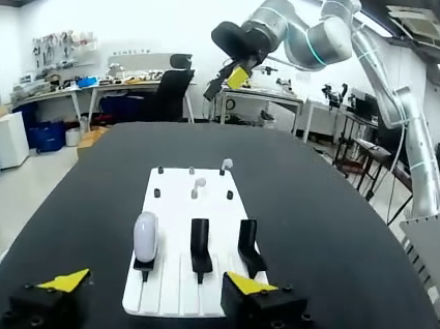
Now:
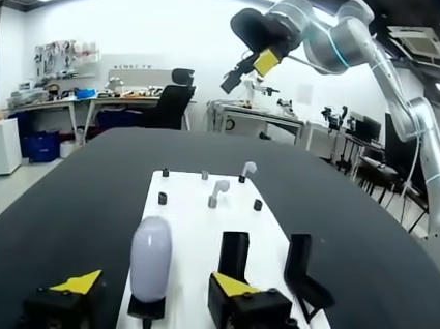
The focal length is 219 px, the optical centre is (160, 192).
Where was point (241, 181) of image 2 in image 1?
[221, 174]
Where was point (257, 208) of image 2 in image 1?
[229, 197]
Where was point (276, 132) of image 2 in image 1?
[277, 110]
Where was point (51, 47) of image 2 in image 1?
[48, 38]
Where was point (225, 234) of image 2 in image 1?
[192, 220]
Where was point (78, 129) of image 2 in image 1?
[82, 117]
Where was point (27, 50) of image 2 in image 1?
[24, 43]
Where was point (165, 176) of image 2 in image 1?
[160, 173]
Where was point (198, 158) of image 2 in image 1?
[189, 153]
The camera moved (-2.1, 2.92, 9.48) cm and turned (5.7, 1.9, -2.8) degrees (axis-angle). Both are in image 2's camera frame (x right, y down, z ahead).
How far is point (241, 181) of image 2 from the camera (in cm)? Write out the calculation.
Match in image 1: (221, 174)
Lens distortion: too large to triangulate
Depth ≈ 32.6 cm
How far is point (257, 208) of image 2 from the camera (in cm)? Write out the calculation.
Match in image 1: (229, 197)
Lens distortion: too large to triangulate
Depth ≈ 25.3 cm
